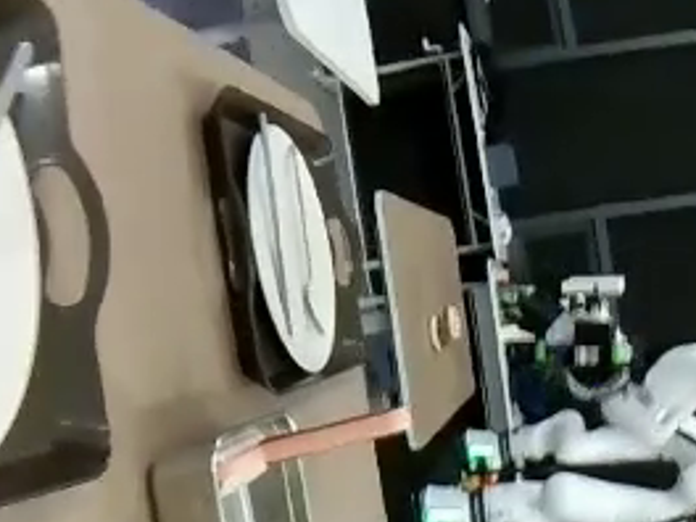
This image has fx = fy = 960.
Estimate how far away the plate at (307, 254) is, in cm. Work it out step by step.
True size ~ 25.6 cm
Edges: (271, 126), (312, 373)
Size in pixels = sqrt((312 - 271)**2 + (373 - 126)**2) = 250 px
Distance = focal length * true size / size in pixels = 960 * 25.6 / 250 = 98.3 cm
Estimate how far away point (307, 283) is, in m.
1.002
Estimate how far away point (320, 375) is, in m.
1.032
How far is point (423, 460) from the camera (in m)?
2.376
